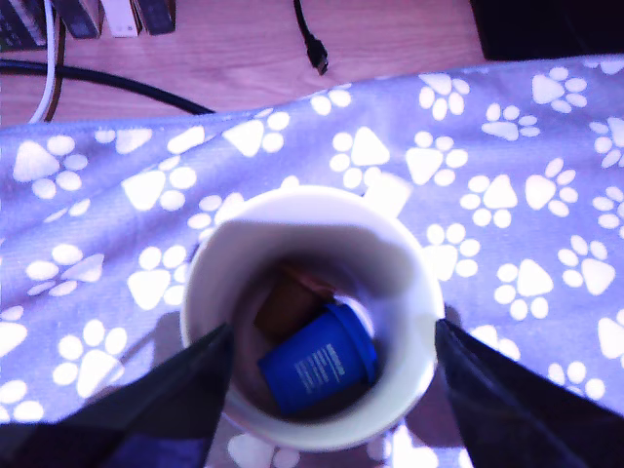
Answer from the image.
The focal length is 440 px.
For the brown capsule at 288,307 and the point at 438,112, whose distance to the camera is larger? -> The point at 438,112.
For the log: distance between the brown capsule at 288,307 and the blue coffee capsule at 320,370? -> 0.035 metres.
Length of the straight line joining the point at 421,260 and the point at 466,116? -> 0.140 metres.
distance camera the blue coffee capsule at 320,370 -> 0.166 metres.
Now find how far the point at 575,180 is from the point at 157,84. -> 0.251 metres.
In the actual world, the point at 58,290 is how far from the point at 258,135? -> 0.118 metres.
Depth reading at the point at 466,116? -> 0.253 metres.
